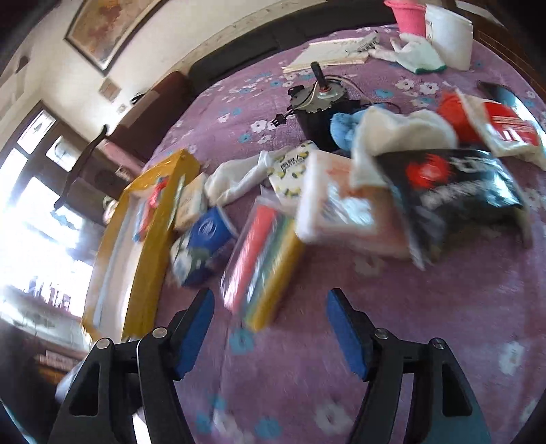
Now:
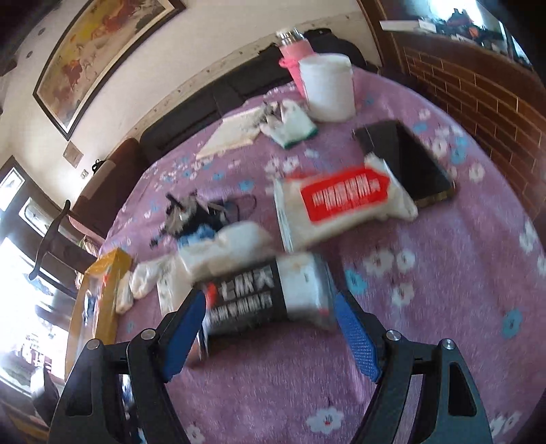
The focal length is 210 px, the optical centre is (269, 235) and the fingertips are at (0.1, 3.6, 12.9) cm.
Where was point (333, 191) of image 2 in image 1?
[505, 121]
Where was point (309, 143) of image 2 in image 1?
[441, 76]
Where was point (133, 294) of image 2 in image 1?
[212, 200]
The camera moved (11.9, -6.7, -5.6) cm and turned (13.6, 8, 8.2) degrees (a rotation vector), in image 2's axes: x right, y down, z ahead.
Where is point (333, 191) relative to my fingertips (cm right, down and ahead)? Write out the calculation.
In image 1: (505, 121)
Lens distortion: too large to triangulate
Depth by eye ≈ 16.6 cm
Right of the camera ≈ 5.3 cm
Down from the camera ≈ -3.7 cm
From the fingertips = (right, down, depth) − fingertips = (5.3, -3.7, 16.6) − (0.1, 3.6, 12.9) = (5.2, -7.3, 3.7) cm
Between the fingers? no
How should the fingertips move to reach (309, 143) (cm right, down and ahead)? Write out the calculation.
In image 1: (441, 76)
Lens distortion: too large to triangulate
Depth by eye ≈ 28.3 cm
Right of the camera ≈ 5.9 cm
Down from the camera ≈ -13.5 cm
From the fingertips = (right, down, depth) − fingertips = (5.9, -13.5, 28.3) − (0.1, 3.6, 12.9) = (5.8, -17.1, 15.4) cm
Between the fingers? no
